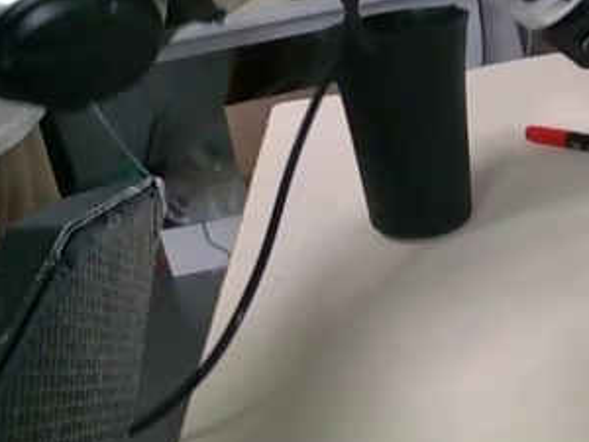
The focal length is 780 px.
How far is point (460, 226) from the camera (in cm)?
45.8
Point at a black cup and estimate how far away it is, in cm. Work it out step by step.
Position in the image: (383, 95)
Edge pixels: (349, 124), (466, 123)
Apparent span = sqrt((466 - 349)^2 + (124 - 123)^2) = 117 px
Real span ≈ 6.7 cm
Distance from the camera = focal length * real span / apparent span = 780 * 6.7 / 117 = 44.7 cm
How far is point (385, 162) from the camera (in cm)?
44.1
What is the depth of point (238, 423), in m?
0.34
